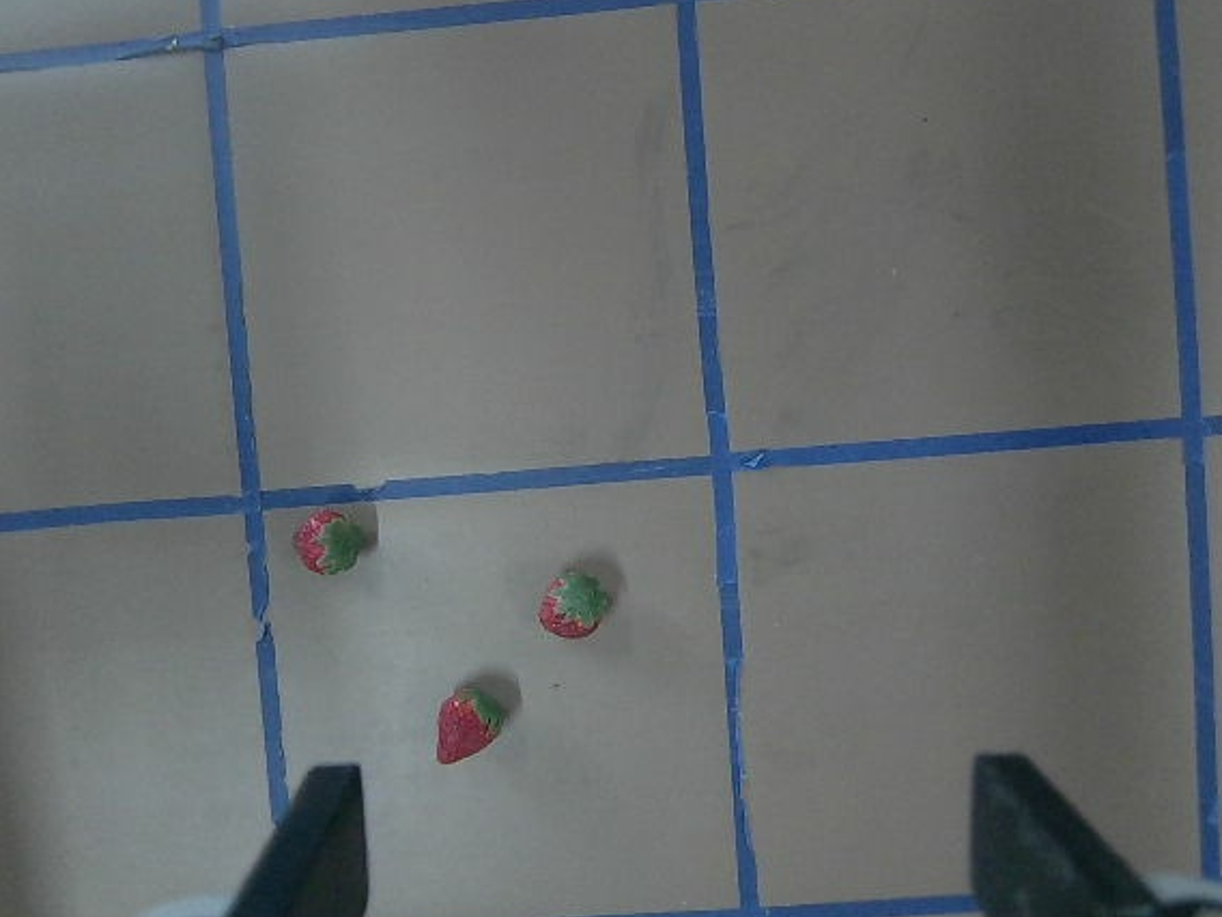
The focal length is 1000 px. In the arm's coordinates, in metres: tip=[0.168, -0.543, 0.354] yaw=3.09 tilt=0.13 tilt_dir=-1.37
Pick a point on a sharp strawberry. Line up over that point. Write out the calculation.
Sharp strawberry: pixel (328, 543)
Spot straight below the gripper: (640, 547)
Error right in the image ≈ -0.156 m
Error up in the image ≈ 0.008 m
Image right, in the arm's axes = (cos(yaw), sin(yaw)) = (cos(3.09), sin(3.09)) = (-0.999, 0.052)
Image up, in the arm's axes = (-sin(yaw), cos(yaw)) = (-0.052, -0.999)
Move = error right * image right + error up * image up = -0.156 * (-0.999, 0.052) + 0.008 * (-0.052, -0.999) = (0.155, -0.016) m
Goal = tip + move = (0.168, -0.543) + (0.155, -0.016) = (0.323, -0.559) m
Length of the move = sqrt(0.155^2 + (-0.016)^2) = 0.156 m
Lined up before moving (within 0.02 m)? 0.156 >= 0.02, so no
